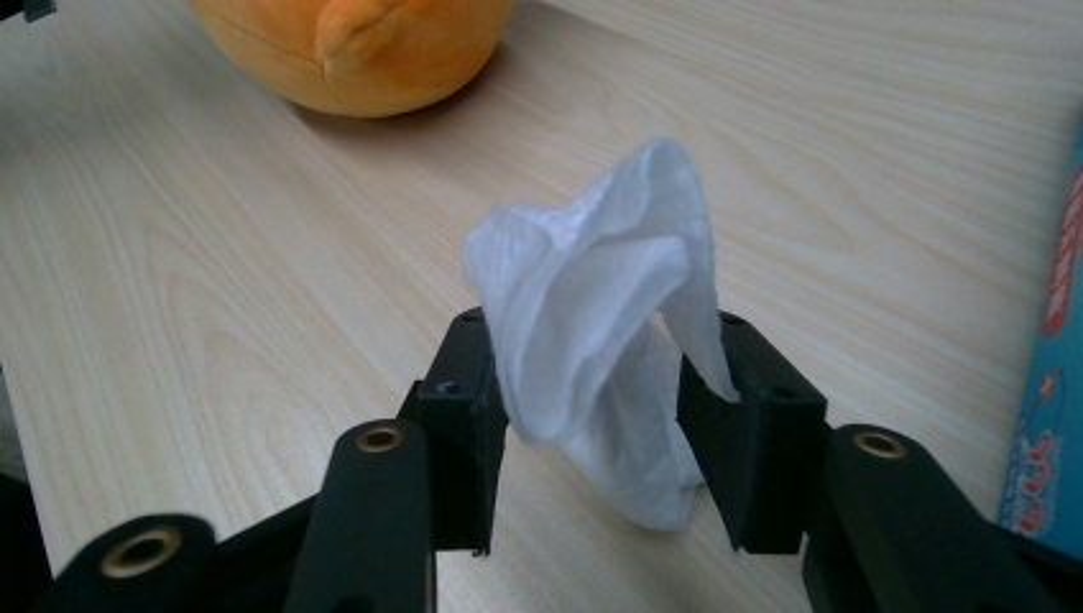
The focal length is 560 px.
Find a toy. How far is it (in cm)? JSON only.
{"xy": [363, 57], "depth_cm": 20.7}
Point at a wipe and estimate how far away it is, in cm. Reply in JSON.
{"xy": [591, 264], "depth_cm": 7.7}
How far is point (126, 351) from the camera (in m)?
0.20
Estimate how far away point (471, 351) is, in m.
0.09
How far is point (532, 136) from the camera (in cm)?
22.9
